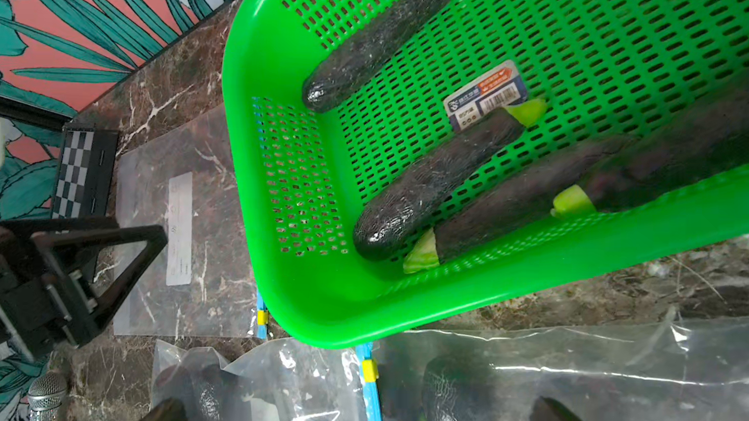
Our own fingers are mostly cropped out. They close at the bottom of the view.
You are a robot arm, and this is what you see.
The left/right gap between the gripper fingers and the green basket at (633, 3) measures 0.175 m right.
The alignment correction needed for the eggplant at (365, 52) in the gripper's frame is 0.006 m right and 0.076 m up.
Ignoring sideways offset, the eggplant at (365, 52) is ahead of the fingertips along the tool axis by 0.254 m.
